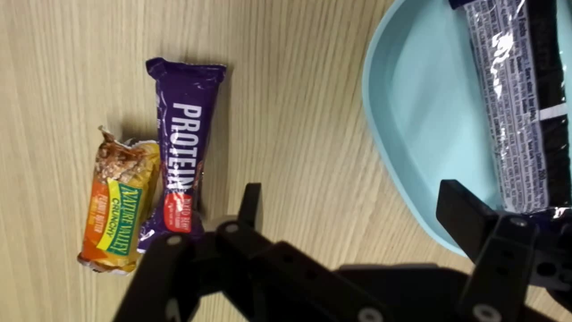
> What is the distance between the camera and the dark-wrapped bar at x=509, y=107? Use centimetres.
18
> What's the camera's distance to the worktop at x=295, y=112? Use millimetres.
221
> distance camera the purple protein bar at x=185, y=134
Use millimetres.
209
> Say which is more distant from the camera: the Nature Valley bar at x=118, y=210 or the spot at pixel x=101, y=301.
spot at pixel x=101, y=301
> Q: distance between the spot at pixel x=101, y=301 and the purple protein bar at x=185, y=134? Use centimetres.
22
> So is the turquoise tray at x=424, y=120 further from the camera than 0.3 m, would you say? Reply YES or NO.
NO.
